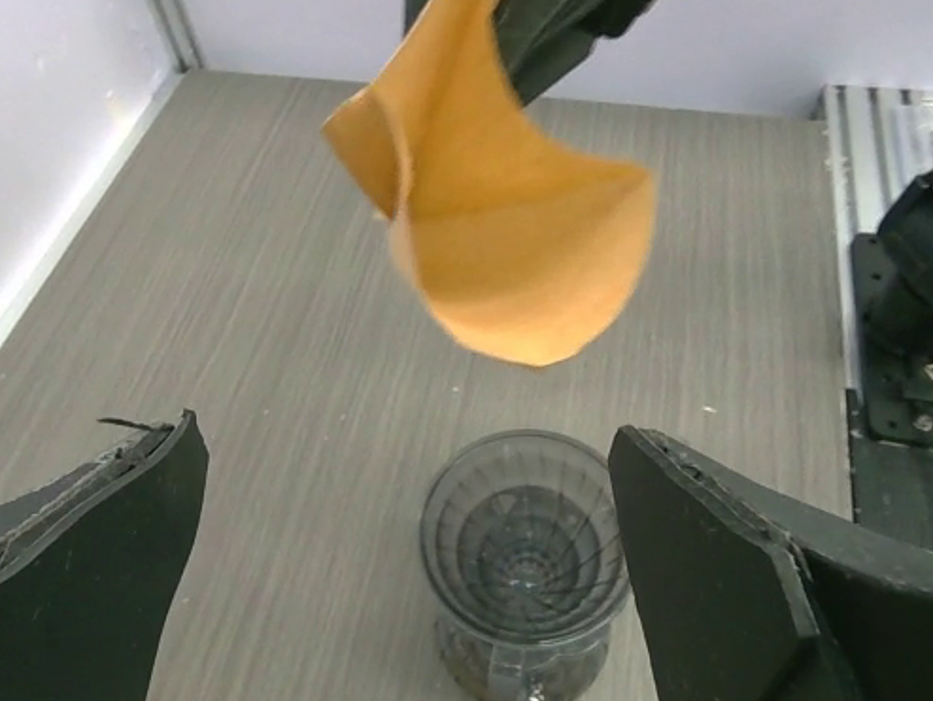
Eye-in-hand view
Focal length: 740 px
Straight-line range from the fingertips to the paper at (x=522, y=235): 5.4 cm.
